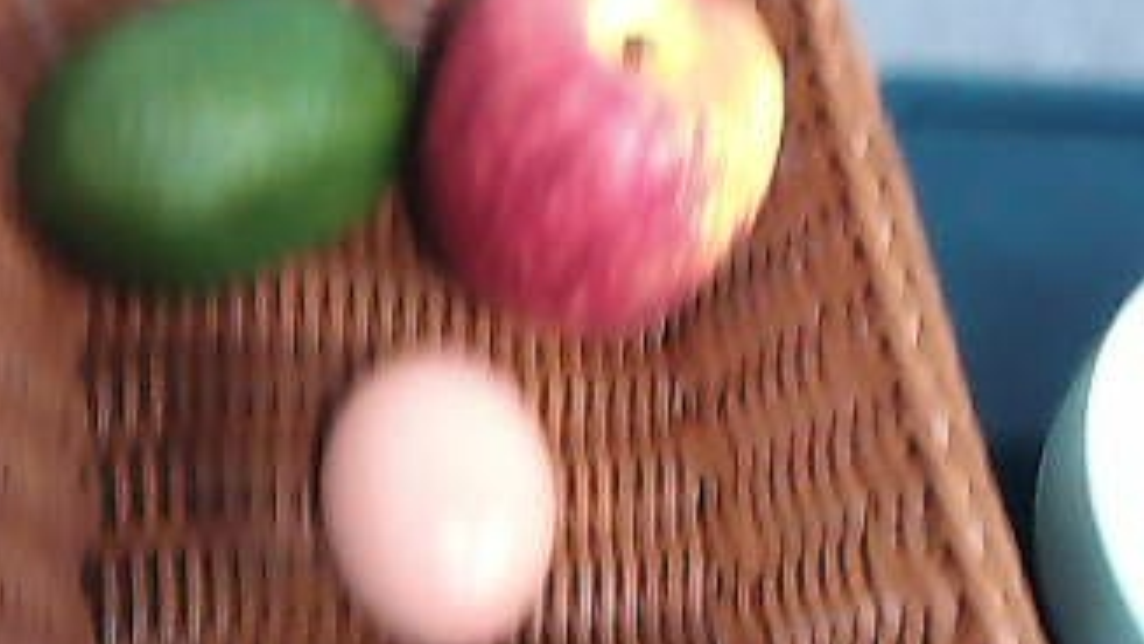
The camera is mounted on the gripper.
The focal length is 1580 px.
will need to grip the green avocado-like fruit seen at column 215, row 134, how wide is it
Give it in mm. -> Around 50 millimeters
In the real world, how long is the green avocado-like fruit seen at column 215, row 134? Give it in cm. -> Around 7.7 centimeters
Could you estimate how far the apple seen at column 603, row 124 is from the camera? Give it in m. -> Around 0.291 meters
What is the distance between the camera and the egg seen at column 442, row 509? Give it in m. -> Around 0.284 meters
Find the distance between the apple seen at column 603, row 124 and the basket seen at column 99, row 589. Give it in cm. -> Around 12.7 centimeters
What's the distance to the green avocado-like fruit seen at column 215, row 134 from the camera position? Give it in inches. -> Around 11.2 inches
